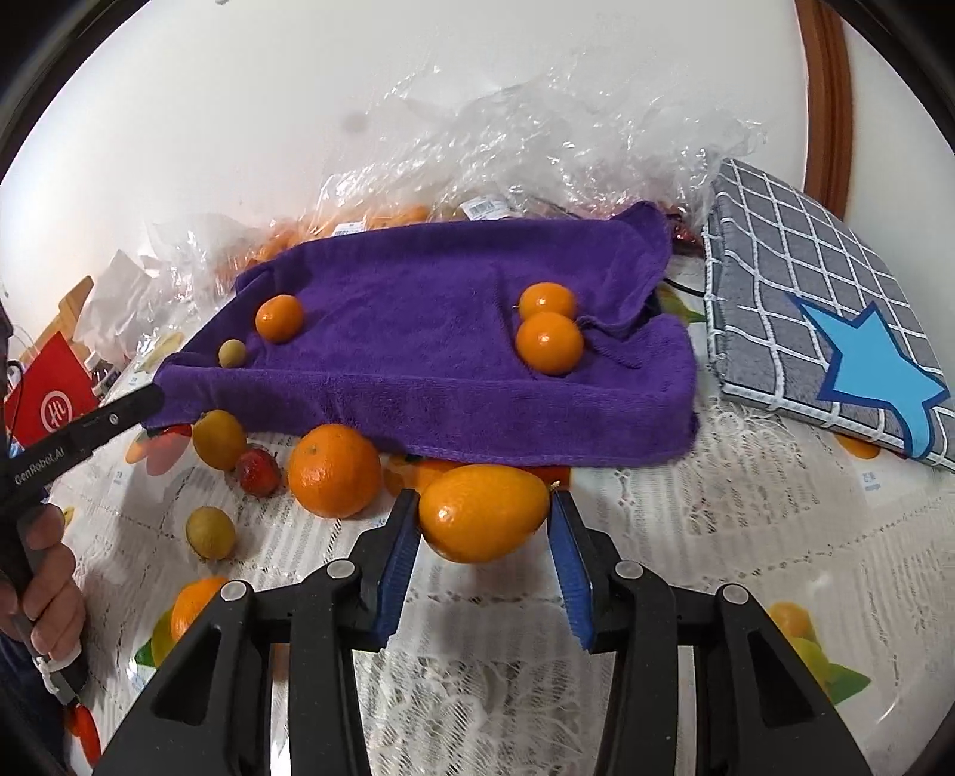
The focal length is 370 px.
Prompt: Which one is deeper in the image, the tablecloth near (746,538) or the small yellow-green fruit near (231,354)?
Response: The small yellow-green fruit

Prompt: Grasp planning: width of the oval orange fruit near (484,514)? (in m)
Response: 0.039 meters

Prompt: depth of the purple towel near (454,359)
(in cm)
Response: 20.9 centimeters

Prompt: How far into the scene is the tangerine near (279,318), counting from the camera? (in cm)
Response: 23.9 centimeters

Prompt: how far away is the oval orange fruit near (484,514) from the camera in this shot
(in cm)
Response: 10.0 centimeters

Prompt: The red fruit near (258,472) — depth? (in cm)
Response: 15.3 centimeters

